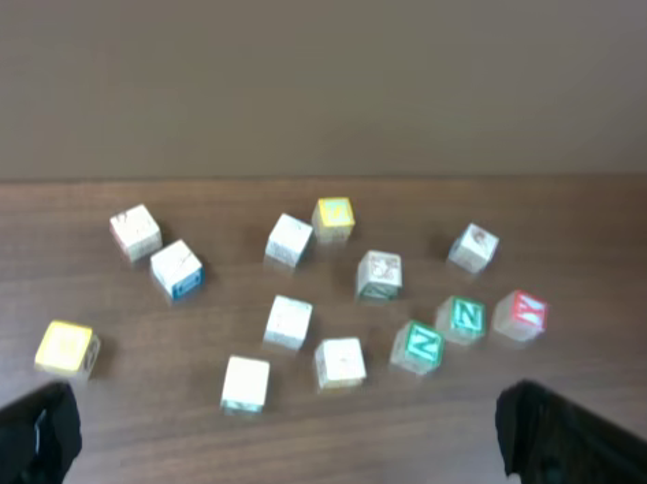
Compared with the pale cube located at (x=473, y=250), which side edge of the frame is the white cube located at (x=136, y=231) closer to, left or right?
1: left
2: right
1
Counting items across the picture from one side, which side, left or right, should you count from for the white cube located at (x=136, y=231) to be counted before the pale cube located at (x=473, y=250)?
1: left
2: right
1
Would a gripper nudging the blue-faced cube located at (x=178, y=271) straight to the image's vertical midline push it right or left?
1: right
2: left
1
